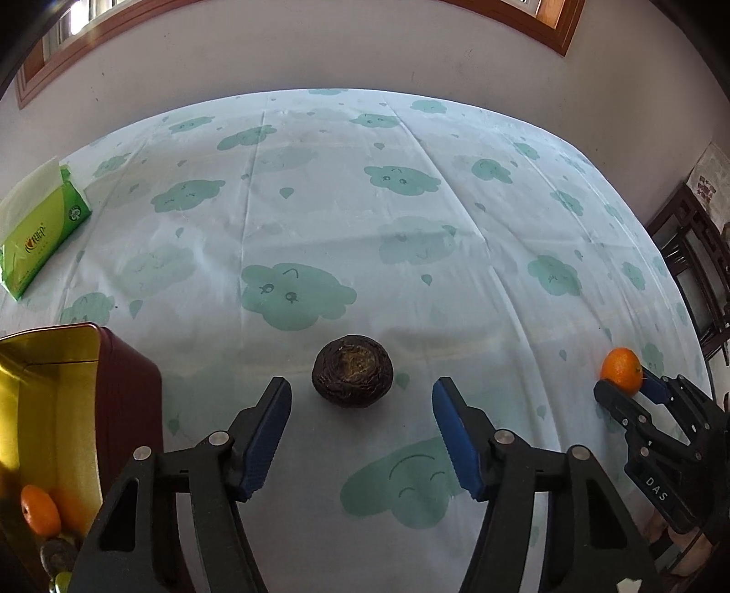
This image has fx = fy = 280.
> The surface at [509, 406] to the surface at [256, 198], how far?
224 mm
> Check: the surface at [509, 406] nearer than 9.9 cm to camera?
No
